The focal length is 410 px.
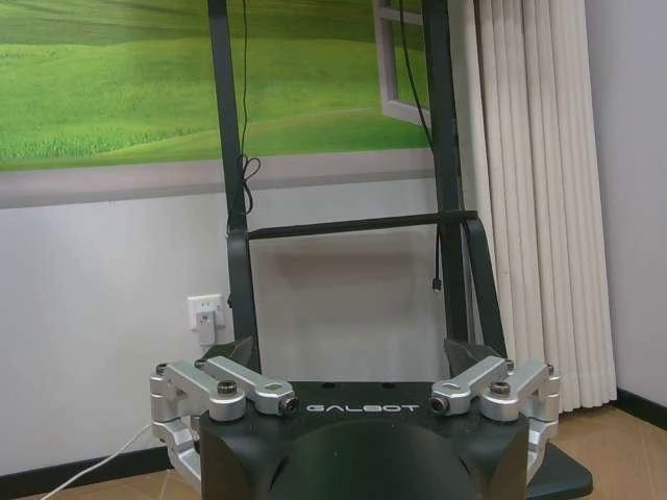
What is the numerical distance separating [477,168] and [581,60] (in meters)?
0.407

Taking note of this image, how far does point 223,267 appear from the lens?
1033mm

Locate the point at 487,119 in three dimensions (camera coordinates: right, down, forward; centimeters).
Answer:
(39.2, -33.8, 100.9)

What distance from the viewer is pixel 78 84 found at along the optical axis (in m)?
0.946

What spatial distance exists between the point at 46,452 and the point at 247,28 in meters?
1.150

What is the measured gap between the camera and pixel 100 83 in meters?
0.955

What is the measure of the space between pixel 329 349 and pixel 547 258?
621 millimetres

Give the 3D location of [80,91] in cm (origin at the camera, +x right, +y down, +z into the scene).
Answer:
(-58.6, -38.6, 94.8)

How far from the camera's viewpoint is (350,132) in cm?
108.5

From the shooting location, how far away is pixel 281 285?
42.24 inches

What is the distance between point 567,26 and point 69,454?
1647mm

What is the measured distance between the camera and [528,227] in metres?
1.042

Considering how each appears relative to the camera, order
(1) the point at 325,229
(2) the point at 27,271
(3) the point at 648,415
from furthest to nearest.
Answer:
(3) the point at 648,415, (2) the point at 27,271, (1) the point at 325,229

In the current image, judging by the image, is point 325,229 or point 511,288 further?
point 511,288

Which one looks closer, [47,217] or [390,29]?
[47,217]

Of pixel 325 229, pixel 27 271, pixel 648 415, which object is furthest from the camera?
pixel 648 415

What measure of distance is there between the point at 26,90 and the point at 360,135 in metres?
0.797

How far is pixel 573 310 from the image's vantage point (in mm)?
1077

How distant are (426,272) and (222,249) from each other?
0.563m

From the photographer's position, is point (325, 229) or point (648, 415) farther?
point (648, 415)

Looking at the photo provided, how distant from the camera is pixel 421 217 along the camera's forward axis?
2.673 feet

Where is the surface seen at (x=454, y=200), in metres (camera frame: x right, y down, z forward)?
(0.307, -0.133, 0.999)

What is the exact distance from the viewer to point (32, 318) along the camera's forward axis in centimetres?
95.2
